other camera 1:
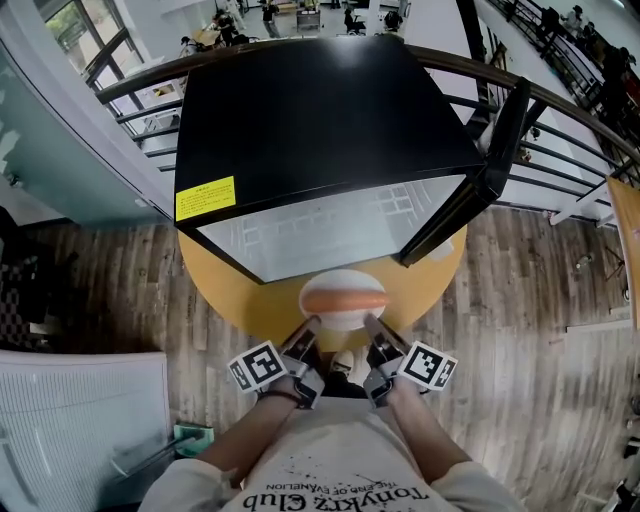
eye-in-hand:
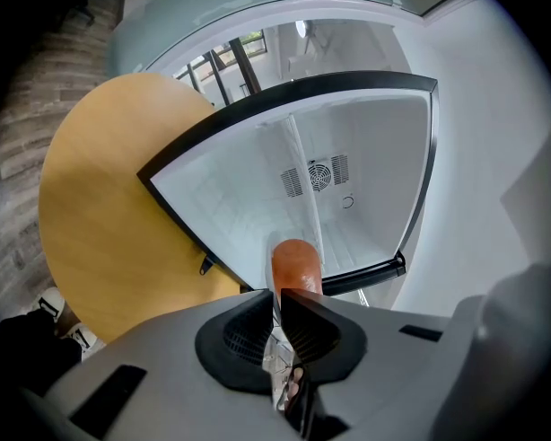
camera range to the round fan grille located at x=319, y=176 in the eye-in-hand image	0.370 m.
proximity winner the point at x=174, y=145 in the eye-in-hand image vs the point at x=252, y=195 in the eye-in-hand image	The point at x=174, y=145 in the eye-in-hand image.
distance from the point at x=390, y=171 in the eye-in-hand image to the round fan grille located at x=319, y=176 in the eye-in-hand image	0.187 m.
